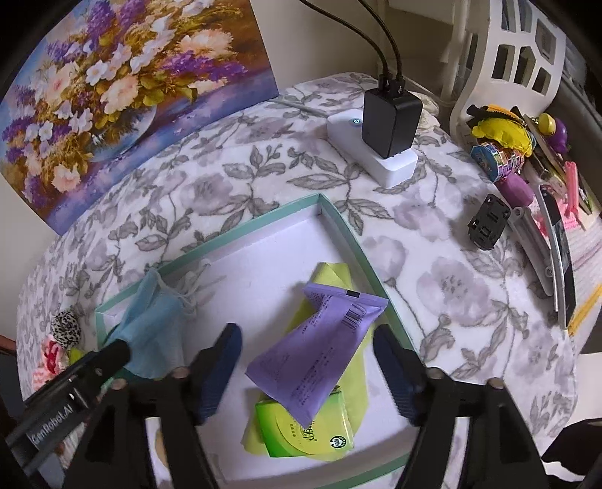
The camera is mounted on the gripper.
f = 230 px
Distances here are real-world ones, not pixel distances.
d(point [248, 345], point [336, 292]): 0.086 m
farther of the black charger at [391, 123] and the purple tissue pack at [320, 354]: The black charger
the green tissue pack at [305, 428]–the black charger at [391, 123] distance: 0.243 m
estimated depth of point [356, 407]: 0.137 m
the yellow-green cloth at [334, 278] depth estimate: 0.182 m
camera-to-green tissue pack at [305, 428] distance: 0.127 m
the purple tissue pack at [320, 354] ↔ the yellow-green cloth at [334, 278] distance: 0.066 m
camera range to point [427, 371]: 0.071 m
